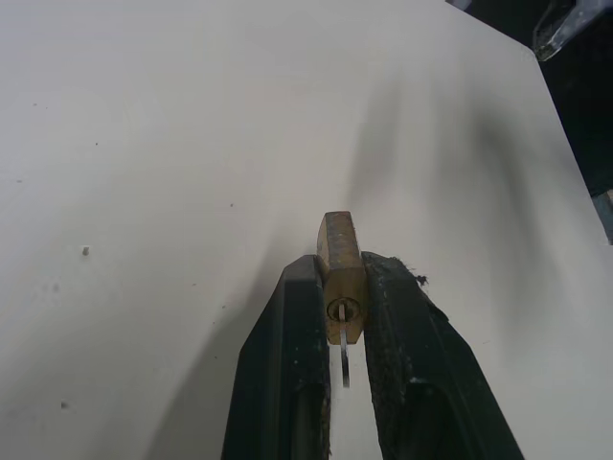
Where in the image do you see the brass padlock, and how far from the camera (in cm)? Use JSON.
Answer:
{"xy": [342, 273], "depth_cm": 8.5}

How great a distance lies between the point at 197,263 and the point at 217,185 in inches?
1.39

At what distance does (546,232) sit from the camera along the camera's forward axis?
9.72 inches

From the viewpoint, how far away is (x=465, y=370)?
0.063 meters

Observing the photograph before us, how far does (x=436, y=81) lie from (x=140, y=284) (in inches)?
10.65

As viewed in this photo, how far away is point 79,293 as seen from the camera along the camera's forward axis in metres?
0.109

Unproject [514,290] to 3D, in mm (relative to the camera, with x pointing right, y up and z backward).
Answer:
(109, -30, -195)

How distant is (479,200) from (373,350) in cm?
18.0

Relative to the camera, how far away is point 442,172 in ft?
0.754

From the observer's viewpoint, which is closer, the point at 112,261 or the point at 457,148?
the point at 112,261

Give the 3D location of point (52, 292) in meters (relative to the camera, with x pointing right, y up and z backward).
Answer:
(-0.072, -0.017, -0.106)

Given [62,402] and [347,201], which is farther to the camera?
[347,201]

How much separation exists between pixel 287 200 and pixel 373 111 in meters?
0.105

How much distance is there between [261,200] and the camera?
0.155 m

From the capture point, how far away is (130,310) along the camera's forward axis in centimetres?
11.2

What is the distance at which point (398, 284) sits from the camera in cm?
7.8

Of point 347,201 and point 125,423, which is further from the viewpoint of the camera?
point 347,201

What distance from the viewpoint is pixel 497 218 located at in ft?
0.740
